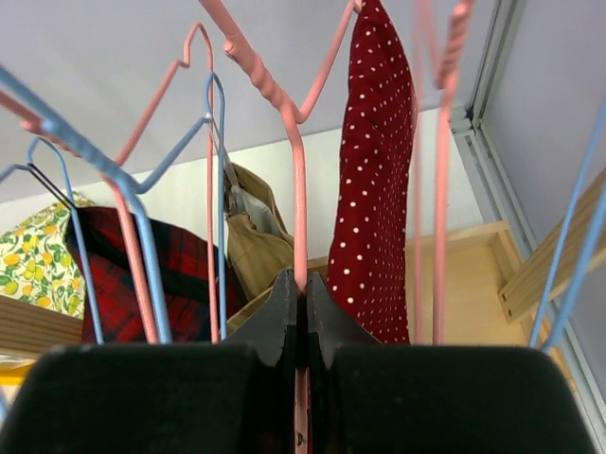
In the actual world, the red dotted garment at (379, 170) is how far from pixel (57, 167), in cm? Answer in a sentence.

I get 78.4 centimeters.

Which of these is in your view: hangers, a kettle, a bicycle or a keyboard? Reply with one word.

Hangers

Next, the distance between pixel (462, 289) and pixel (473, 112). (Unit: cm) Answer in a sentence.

I get 37.3 centimeters.

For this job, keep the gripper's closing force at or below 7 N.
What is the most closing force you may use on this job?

7 N

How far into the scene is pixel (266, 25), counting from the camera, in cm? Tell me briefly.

Maybe 54.3 centimeters.

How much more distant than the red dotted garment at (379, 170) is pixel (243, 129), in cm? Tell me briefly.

49.0 centimeters more distance.

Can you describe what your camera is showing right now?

Pink and blue hangers are close to the camera above a black gripper, with several pieces of fabric, including a dark red dotted one and a yellow floral one, behind them near a pale wall.

